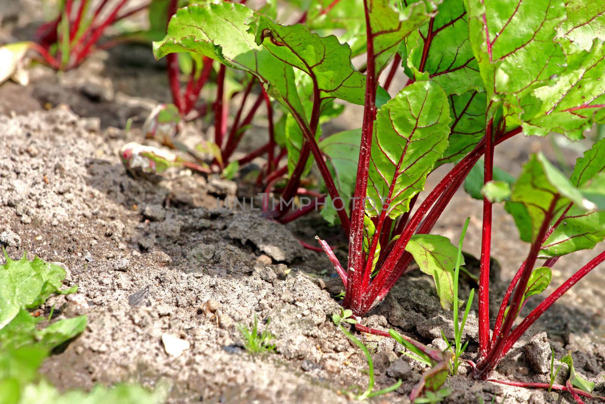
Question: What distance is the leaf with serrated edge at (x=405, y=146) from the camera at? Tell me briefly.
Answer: The leaf with serrated edge at (x=405, y=146) appears at a camera distance of 40 cm.

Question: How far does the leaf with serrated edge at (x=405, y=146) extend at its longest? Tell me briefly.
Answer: Physically, the leaf with serrated edge at (x=405, y=146) is about 7 cm in length.

